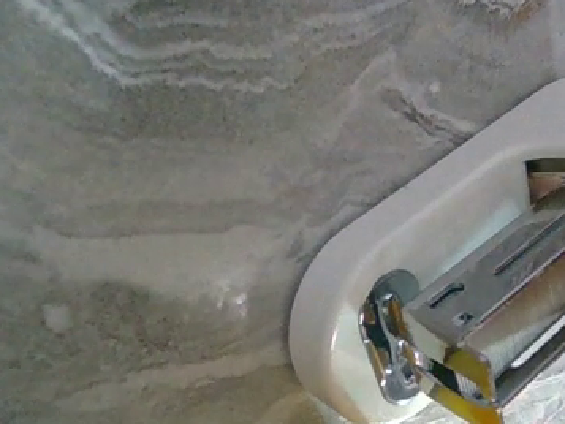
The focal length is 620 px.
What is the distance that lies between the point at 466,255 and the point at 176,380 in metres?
0.04

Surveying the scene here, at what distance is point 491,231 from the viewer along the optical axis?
8.1 centimetres

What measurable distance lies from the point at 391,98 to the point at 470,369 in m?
0.03

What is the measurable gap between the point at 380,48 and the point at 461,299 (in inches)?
1.24

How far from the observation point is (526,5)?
0.289ft

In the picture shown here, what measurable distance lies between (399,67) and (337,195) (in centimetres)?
1.8

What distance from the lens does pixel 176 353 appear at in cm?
6.9

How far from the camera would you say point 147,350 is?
0.07m

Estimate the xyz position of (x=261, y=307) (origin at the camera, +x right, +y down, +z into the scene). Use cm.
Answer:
(-0.2, 1.1, 7.4)

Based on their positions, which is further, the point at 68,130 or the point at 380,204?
the point at 380,204

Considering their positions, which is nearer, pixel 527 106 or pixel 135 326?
pixel 135 326

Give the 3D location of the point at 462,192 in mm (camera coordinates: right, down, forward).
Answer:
(23, -2, 77)

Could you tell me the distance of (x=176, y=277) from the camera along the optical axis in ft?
0.22

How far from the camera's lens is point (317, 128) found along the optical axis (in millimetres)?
73

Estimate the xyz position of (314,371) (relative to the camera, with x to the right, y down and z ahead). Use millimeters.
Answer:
(4, 20, 75)

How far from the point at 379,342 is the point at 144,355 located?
0.091 ft

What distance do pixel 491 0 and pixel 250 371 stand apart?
0.191 ft

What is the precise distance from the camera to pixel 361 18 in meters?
0.07

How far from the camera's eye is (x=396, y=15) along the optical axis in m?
0.07

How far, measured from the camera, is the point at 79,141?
5.9 centimetres

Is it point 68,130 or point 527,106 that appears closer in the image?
point 68,130
